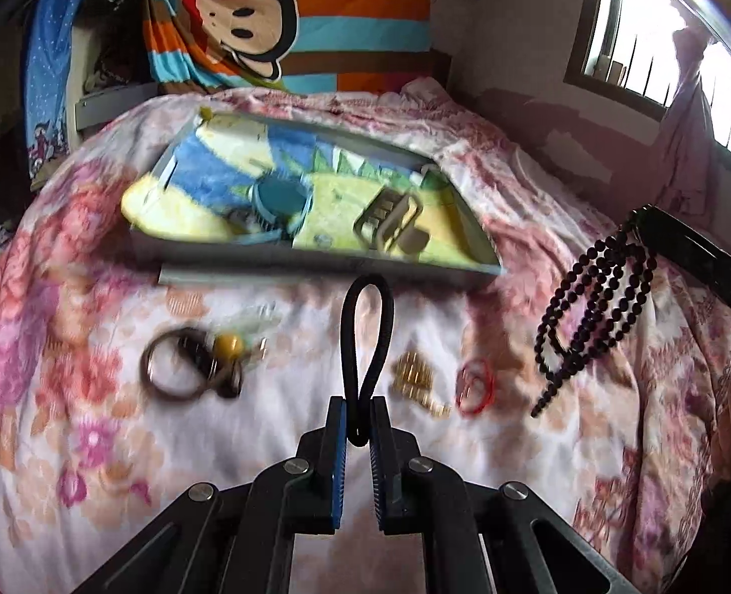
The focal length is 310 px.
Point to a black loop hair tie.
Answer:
(366, 330)

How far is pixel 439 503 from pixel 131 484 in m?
0.15

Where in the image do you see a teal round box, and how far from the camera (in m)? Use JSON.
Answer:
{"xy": [281, 199], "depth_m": 0.259}

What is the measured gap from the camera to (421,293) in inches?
11.36

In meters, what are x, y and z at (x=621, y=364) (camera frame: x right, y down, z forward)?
(0.286, 0.065, 0.250)

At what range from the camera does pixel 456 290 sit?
31.1cm

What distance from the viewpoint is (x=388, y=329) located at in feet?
0.43

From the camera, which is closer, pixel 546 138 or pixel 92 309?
pixel 92 309

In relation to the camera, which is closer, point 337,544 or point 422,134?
point 337,544

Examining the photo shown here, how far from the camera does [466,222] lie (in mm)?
373

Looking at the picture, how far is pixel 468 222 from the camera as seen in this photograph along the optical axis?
370 millimetres

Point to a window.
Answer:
(673,53)

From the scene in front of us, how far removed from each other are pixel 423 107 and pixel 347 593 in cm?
164.5

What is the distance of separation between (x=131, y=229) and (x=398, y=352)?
0.22 meters

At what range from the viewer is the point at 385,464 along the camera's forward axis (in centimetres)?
7.6

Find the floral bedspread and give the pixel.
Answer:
(85,455)

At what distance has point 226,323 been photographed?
190 mm

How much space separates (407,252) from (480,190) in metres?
0.41

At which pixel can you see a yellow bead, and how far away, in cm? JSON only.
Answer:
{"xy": [229, 345], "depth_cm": 16.2}

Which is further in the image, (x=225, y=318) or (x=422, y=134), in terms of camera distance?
(x=422, y=134)

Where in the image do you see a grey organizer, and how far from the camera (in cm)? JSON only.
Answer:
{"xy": [319, 257], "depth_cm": 23.5}

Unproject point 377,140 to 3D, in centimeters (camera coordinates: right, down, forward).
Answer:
(1.9, -23.1, 41.4)

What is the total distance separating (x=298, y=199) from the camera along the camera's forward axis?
0.847ft
